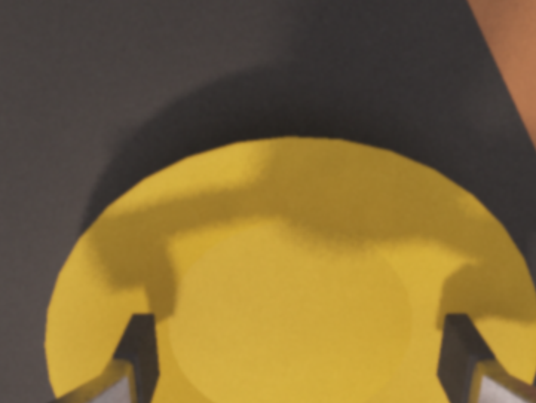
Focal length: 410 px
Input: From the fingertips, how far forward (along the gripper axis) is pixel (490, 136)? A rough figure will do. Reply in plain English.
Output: Approximately 2 cm.
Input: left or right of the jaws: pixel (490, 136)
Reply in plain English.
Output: right
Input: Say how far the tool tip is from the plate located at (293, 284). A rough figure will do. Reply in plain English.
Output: 2 cm away.
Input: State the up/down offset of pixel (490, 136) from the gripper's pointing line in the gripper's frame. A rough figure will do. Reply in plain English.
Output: Looks like 7 cm up.
